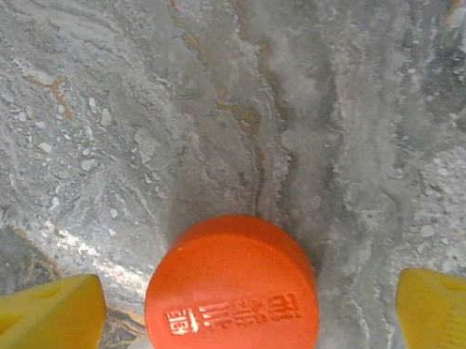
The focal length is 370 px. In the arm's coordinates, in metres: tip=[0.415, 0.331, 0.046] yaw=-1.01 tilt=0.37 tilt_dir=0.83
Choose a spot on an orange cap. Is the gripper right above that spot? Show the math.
Orange cap: pixel (231, 300)
Where the gripper would land: (251, 280)
Gap right in the image ≈ -0.005 m
Gap up in the image ≈ -0.006 m
Image right, in the arm's axes = (cos(yaw), sin(yaw)) = (cos(-1.01), sin(-1.01)) = (0.532, -0.847)
Image up, in the arm's axes = (-sin(yaw), cos(yaw)) = (0.847, 0.532)
Move = gap right * image right + gap up * image up = -0.005 * (0.532, -0.847) + (-0.006) * (0.847, 0.532) = (-0.008, 0.001) m
New position = tip + move = (0.415, 0.331) + (-0.008, 0.001) = (0.407, 0.332) m
Length of the move = sqrt((-0.008)^2 + 0.001^2) = 0.008 m
Lined up (within 0.02 m)? 0.008 < 0.02, so yes
